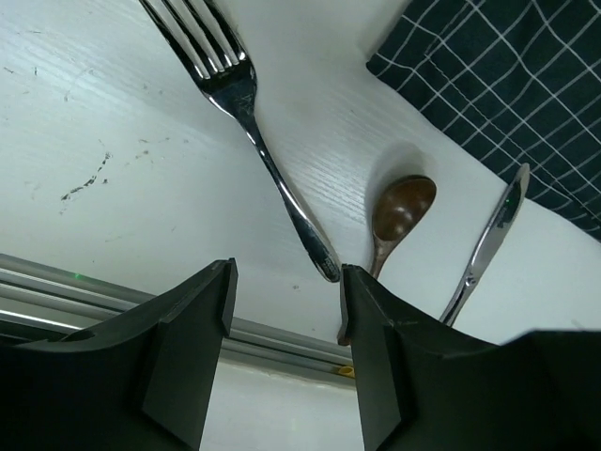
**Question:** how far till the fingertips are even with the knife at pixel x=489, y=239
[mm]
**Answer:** 69

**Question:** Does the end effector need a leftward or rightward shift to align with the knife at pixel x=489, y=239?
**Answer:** right

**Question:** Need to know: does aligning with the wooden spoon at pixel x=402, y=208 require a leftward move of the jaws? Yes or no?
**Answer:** No.

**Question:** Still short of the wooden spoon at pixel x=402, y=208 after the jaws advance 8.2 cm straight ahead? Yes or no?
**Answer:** No.

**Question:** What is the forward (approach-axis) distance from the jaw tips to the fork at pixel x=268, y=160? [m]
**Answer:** 0.064

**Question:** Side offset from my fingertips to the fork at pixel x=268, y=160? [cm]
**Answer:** 1.1 to the left

